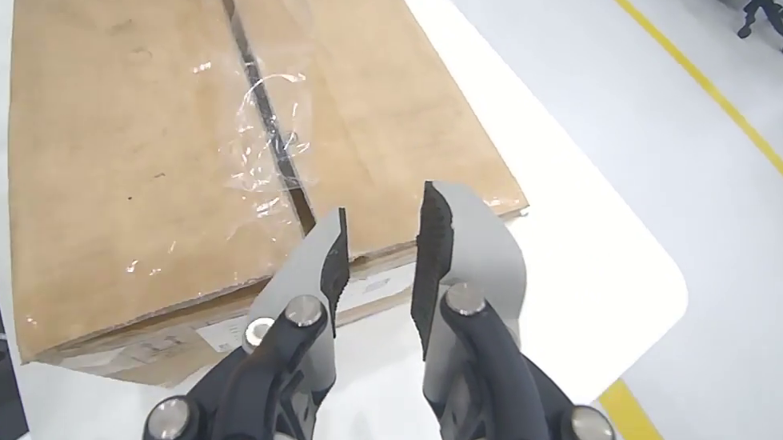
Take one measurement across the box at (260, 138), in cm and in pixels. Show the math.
True size ≈ 25.2 cm
Endpoints: (8, 146), (484, 131)
Apparent size = √((484 - 8)² + (146 - 131)²) = 476 px
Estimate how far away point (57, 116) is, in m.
0.191
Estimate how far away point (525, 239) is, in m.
0.398
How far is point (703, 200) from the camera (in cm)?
135.8
